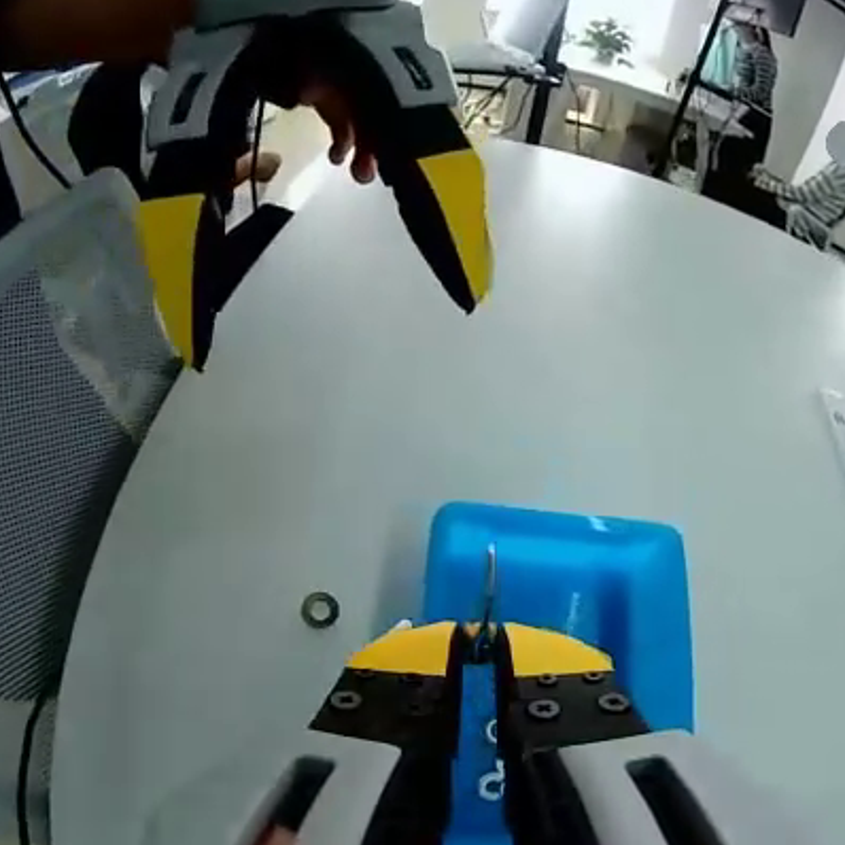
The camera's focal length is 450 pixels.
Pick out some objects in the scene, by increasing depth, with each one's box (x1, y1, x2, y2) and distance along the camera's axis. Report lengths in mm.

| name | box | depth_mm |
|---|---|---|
| small metal ring | [301, 590, 340, 628] | 205 |
| white desk | [505, 49, 749, 161] | 1541 |

